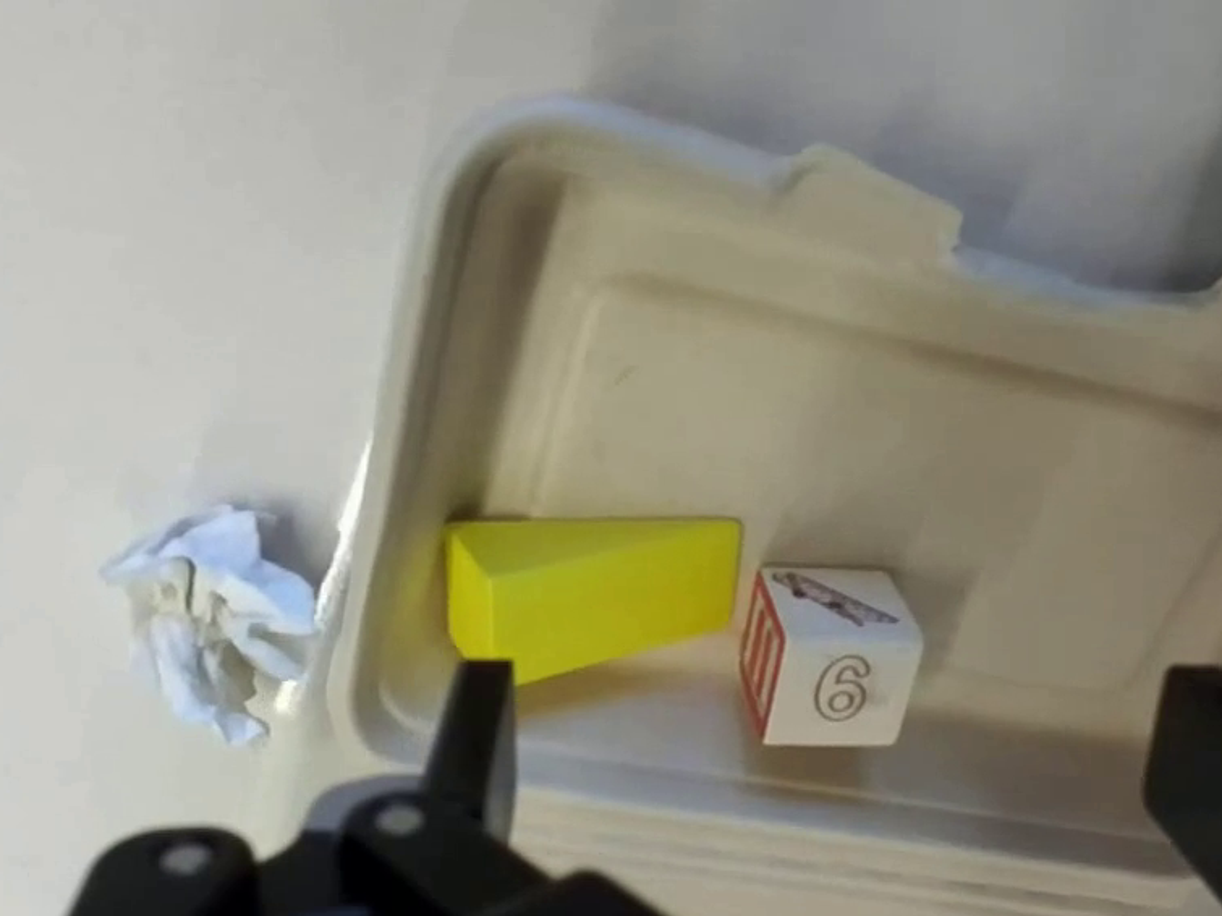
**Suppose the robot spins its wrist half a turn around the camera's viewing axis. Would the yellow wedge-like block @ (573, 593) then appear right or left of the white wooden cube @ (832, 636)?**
Right

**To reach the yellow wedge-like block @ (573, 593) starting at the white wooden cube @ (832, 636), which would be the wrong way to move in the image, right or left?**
Right

